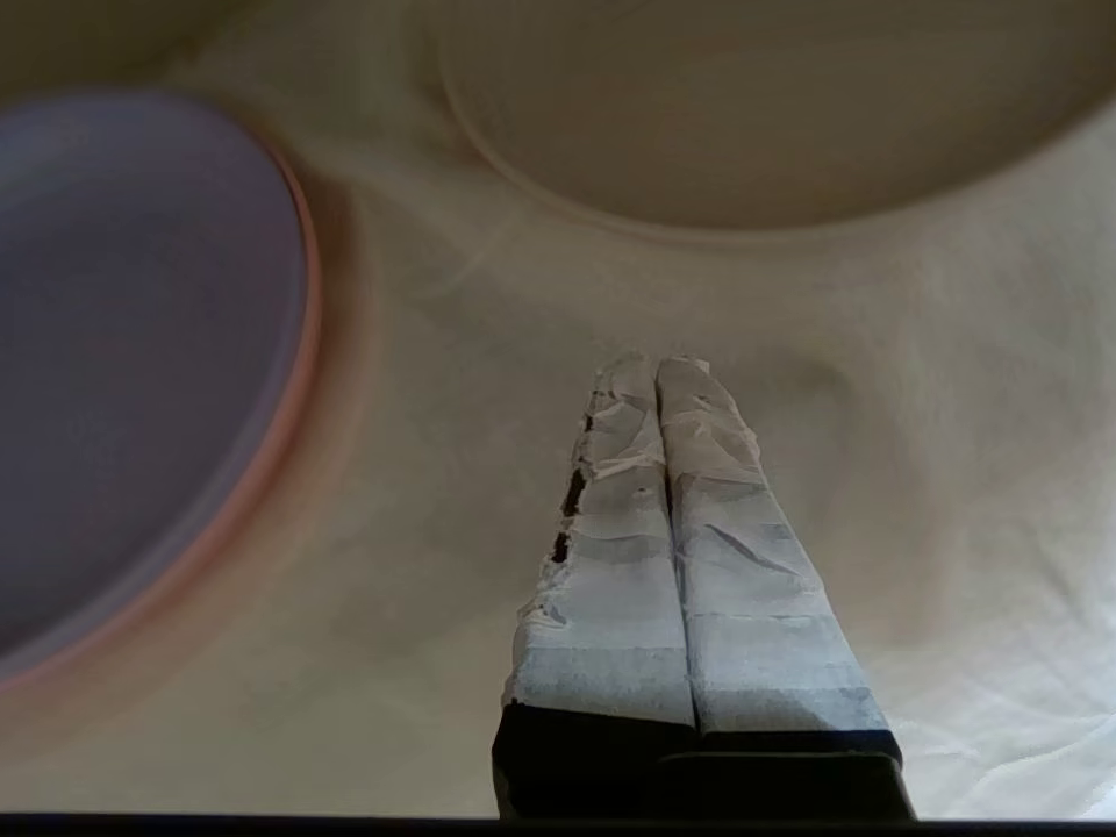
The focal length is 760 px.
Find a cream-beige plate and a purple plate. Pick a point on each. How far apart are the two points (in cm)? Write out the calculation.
Cream-beige plate: at (777, 106), depth ~ 22.2 cm
Purple plate: at (69, 383), depth ~ 24.5 cm
Offset across the image ~ 23.9 cm
Depth offset = 24.5 - 22.2 = 2.3 cm
Straight-line distance = sqrt(offset across the image**2 + depth offset**2) = sqrt(23.9**2 + 2.3**2) = 24.0 cm
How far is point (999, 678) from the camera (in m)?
0.25
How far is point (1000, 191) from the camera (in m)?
0.20
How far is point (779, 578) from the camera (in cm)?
8.7
